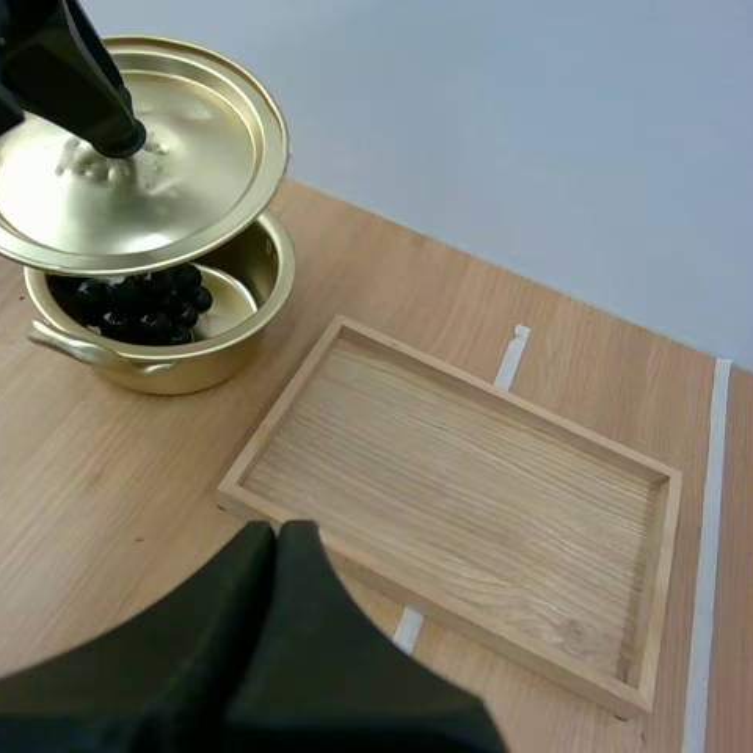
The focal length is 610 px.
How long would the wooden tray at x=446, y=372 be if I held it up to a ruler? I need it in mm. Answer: ~258 mm
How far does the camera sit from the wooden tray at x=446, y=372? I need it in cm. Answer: ~42.2 cm
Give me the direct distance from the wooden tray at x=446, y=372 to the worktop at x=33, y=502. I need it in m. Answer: ~0.272 m
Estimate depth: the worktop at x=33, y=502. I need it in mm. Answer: ~352 mm
